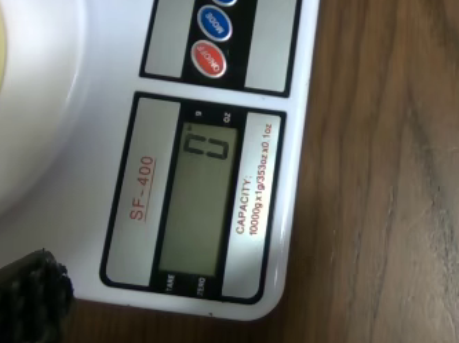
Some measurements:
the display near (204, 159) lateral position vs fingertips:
left 1 in
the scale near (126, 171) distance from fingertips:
3 in
